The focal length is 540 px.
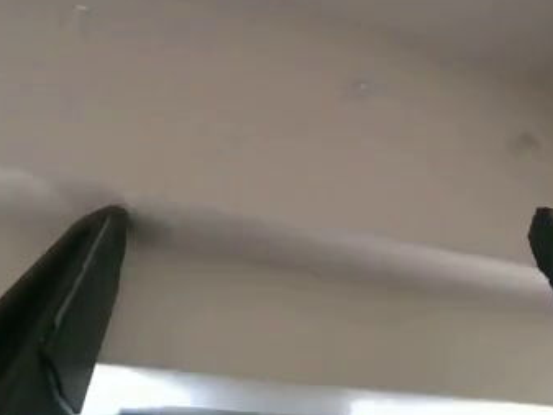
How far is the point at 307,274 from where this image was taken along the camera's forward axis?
157 millimetres

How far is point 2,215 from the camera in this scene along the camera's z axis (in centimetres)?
13.9

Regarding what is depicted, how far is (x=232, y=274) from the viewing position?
0.148 metres

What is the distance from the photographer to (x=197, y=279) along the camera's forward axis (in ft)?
0.487

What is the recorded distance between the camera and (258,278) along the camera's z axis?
150 mm

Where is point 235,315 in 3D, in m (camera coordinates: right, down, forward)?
(-0.011, 0.030, 0.148)

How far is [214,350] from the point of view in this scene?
139mm

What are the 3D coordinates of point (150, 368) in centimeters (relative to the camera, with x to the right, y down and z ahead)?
(-3.0, 3.9, 12.8)

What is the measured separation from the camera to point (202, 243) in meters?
0.148

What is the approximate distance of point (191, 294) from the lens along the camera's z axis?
14.8 centimetres

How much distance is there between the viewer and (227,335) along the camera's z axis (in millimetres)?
143
